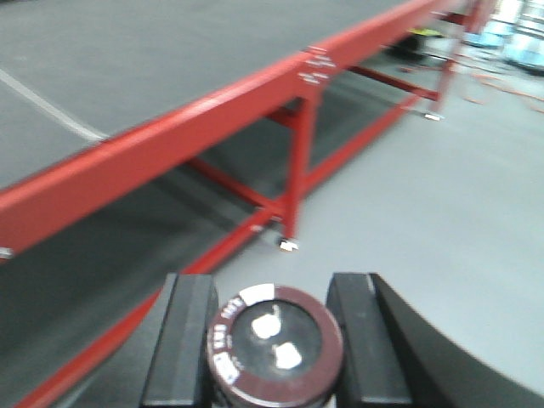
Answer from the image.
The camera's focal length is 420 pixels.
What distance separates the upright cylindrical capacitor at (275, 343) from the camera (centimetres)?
9.7

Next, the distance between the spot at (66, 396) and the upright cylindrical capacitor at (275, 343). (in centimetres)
126.5

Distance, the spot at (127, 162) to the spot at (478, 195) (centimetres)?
173.1

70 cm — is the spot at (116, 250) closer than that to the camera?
No

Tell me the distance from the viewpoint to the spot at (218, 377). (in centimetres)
8.9

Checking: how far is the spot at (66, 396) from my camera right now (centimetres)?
112.0

